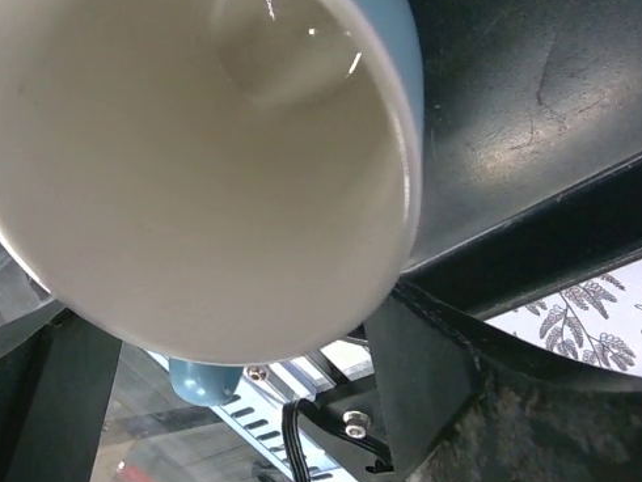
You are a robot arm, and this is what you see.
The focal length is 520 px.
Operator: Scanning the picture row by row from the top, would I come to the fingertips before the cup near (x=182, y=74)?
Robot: No.
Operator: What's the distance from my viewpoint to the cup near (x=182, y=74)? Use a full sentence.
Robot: Relative to the camera, the cup near (x=182, y=74) sits at a depth of 148 millimeters.
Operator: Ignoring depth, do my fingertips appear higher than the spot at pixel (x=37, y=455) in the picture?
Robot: Yes.
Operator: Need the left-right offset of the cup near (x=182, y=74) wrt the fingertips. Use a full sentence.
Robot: The lateral offset of the cup near (x=182, y=74) from the gripper fingertips is 18 millimeters left.
